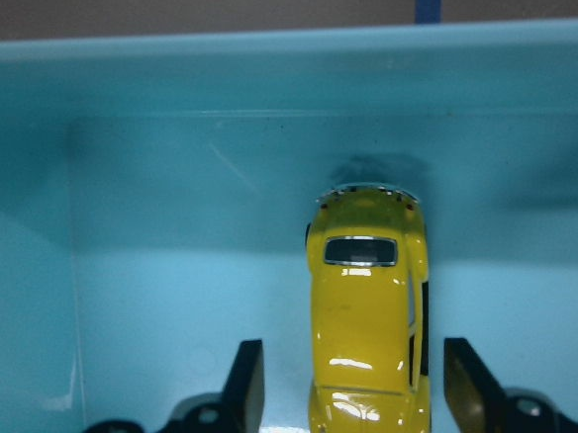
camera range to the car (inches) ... 7
